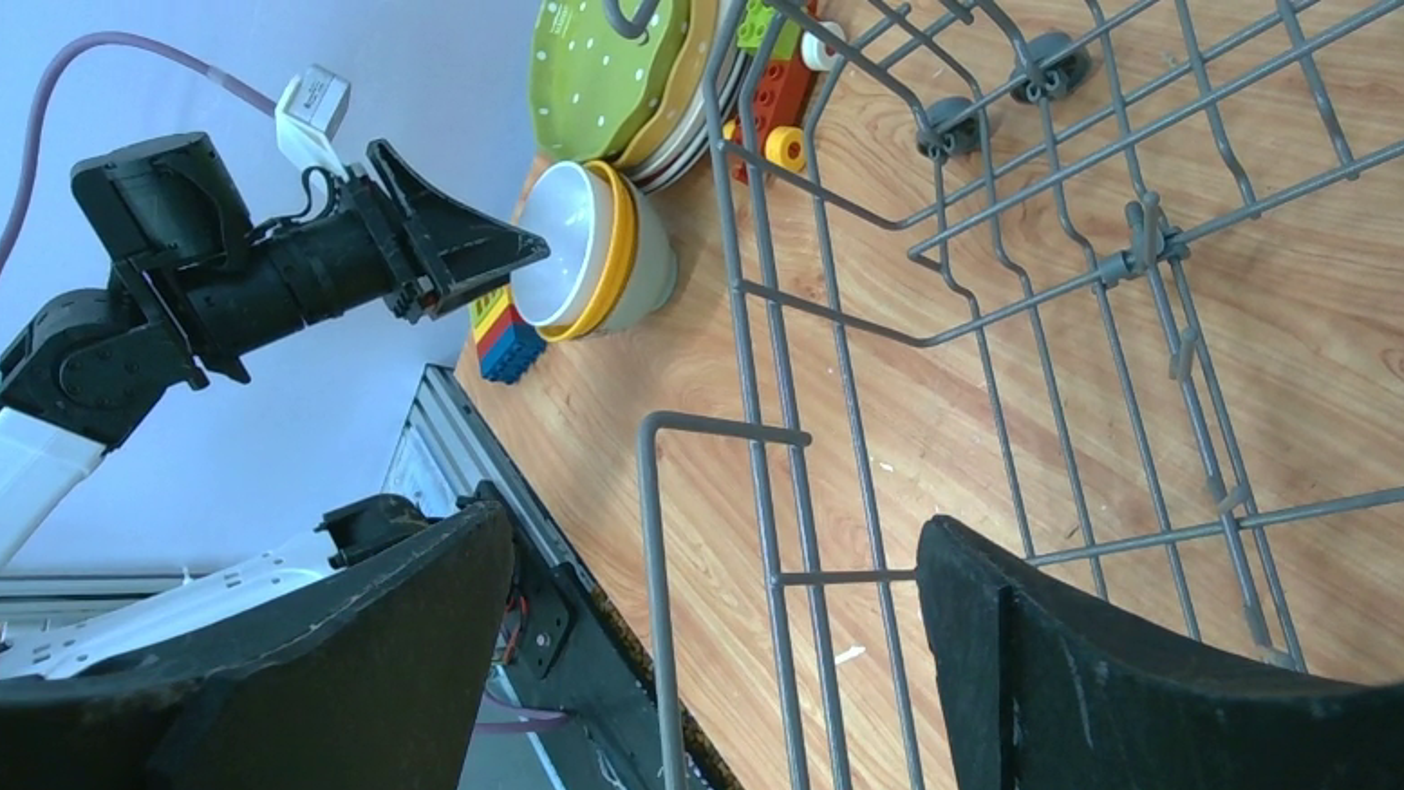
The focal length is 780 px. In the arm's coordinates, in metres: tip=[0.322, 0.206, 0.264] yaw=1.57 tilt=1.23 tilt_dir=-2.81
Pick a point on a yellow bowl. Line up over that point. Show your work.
Yellow bowl: at (624, 226)
Going straight down, the gripper lands at: (1133, 566)
Offset right in the image: about -0.256 m
Offset up in the image: about 0.219 m
Image right, in the arm's axes = (cos(yaw), sin(yaw)) = (cos(1.57), sin(1.57)) = (0.001, 1.000)
Image up, in the arm's axes = (-sin(yaw), cos(yaw)) = (-1.000, 0.001)
Move = offset right * image right + offset up * image up = -0.256 * (0.001, 1.000) + 0.219 * (-1.000, 0.001) = (-0.219, -0.256) m
Goal = tip + move = (0.322, 0.206) + (-0.219, -0.256) = (0.103, -0.050) m
Length of the move = sqrt((-0.219)^2 + (-0.256)^2) = 0.337 m
Lined up before the move (within 0.02 m)? 0.337 >= 0.02, so no
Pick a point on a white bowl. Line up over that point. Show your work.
White bowl: at (566, 212)
Going straight down, the gripper lands at: (1133, 566)
Offset right in the image: about -0.310 m
Offset up in the image: about 0.247 m
Image right, in the arm's axes = (cos(yaw), sin(yaw)) = (cos(1.57), sin(1.57)) = (0.001, 1.000)
Image up, in the arm's axes = (-sin(yaw), cos(yaw)) = (-1.000, 0.001)
Move = offset right * image right + offset up * image up = -0.310 * (0.001, 1.000) + 0.247 * (-1.000, 0.001) = (-0.247, -0.310) m
Goal = tip + move = (0.322, 0.206) + (-0.247, -0.310) = (0.075, -0.104) m
Length of the move = sqrt((-0.247)^2 + (-0.310)^2) = 0.396 m
Lined up before the move (within 0.02 m)? 0.396 >= 0.02, so no
